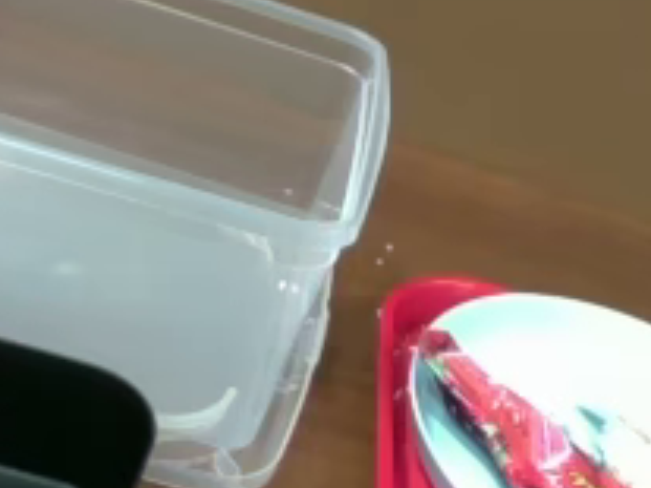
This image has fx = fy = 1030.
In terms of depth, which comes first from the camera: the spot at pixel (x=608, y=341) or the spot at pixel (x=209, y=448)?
the spot at pixel (x=209, y=448)
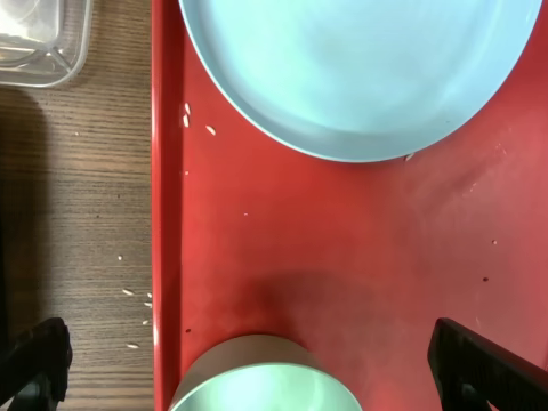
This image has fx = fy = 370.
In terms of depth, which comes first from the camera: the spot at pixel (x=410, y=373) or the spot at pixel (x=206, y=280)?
the spot at pixel (x=206, y=280)
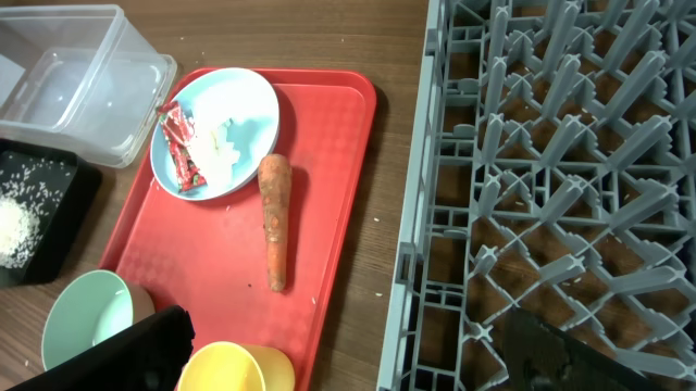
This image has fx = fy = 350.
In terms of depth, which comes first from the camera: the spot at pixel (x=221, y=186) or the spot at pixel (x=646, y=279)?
the spot at pixel (x=646, y=279)
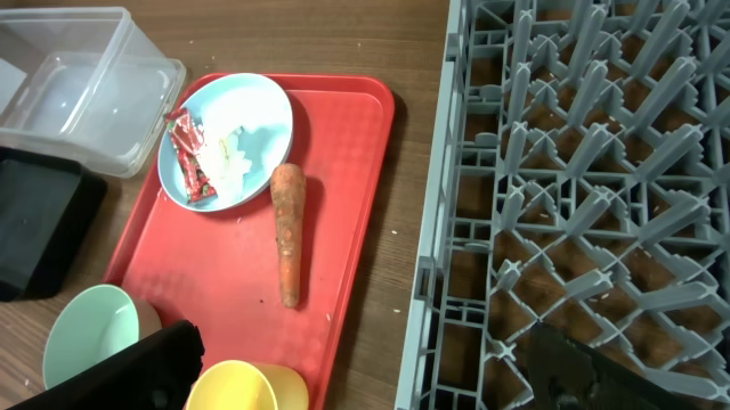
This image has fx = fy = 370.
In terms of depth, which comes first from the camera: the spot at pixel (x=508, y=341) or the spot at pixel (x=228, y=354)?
the spot at pixel (x=508, y=341)
